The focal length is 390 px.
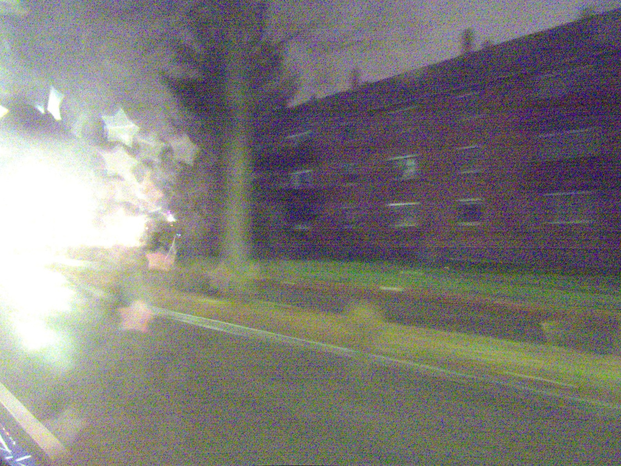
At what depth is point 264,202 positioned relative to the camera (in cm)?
2234

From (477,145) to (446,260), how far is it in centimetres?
609

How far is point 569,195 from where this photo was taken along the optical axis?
715 inches

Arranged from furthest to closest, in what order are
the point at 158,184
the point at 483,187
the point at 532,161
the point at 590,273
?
the point at 158,184 → the point at 483,187 → the point at 532,161 → the point at 590,273

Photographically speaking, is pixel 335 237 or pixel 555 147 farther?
pixel 335 237

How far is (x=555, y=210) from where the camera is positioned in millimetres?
18535

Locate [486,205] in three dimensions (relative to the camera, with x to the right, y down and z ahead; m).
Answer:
(11.00, -1.69, 24.55)

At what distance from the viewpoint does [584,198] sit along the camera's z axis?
17.8 m

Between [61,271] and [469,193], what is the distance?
69.0 feet

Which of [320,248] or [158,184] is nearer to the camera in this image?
[158,184]

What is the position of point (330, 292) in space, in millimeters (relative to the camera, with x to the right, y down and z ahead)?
(508, 1496, 10016)

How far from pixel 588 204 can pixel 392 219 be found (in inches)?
378

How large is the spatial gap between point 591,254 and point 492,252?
4.07 metres

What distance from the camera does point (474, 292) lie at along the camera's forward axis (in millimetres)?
8409

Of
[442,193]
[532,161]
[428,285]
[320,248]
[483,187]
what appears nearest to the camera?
[428,285]

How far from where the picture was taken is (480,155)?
20.6m

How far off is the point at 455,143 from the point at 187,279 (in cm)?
1572

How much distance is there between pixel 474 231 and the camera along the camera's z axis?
20690mm

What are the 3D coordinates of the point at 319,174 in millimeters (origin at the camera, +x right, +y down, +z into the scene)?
(592, -4012, 27244)

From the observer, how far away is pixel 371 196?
967 inches

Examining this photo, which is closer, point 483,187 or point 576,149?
point 576,149

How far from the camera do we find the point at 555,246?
18.4 metres

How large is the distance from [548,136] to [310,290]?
1514cm
